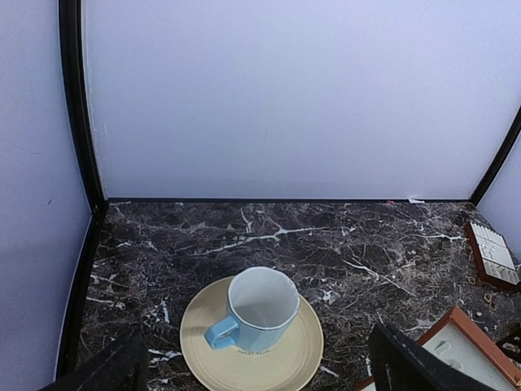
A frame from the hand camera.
<question>What is the vector from the point where the gripper's fingertips close together to the mug? Camera axes: x right, y down, z forward. Unit: centimetres.</question>
<answer>1.1, 8.4, 25.9</answer>
